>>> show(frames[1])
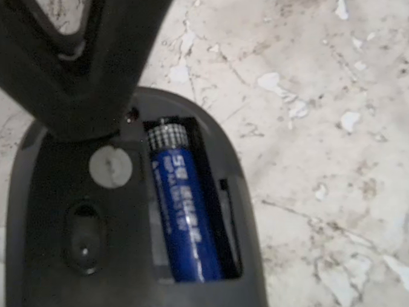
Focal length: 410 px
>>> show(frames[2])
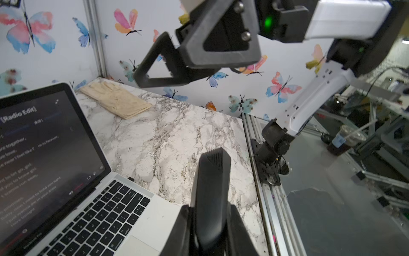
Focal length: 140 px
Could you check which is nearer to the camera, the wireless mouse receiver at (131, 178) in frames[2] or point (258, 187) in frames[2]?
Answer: Should be the wireless mouse receiver at (131, 178) in frames[2].
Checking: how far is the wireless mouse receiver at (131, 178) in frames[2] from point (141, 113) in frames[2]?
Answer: Looks like 27.0 cm.
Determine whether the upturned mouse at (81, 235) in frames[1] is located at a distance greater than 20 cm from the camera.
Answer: no
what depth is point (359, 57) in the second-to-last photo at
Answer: 13.5 cm.
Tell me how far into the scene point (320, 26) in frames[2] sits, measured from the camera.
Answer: 21.0 cm from the camera.
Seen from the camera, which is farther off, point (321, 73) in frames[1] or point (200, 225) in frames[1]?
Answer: My answer is point (321, 73) in frames[1].
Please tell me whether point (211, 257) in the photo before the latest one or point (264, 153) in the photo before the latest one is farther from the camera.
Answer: It would be point (264, 153) in the photo before the latest one.
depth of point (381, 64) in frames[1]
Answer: I'd estimate 13.3 cm.
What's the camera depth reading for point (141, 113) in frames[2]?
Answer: Approximately 55.2 cm.
